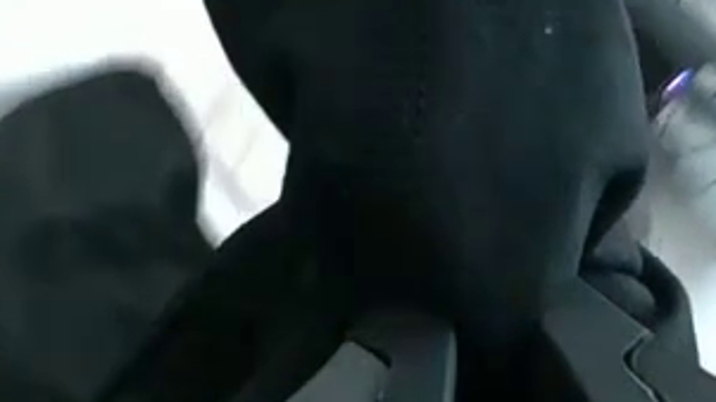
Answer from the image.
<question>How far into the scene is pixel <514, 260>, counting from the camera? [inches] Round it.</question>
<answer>3in</answer>
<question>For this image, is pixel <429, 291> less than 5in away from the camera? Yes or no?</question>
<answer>Yes</answer>
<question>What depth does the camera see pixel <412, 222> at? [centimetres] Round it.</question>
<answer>9cm</answer>
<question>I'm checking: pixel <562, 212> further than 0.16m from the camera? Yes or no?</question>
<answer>No</answer>
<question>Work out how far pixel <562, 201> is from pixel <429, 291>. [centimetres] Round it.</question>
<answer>2cm</answer>
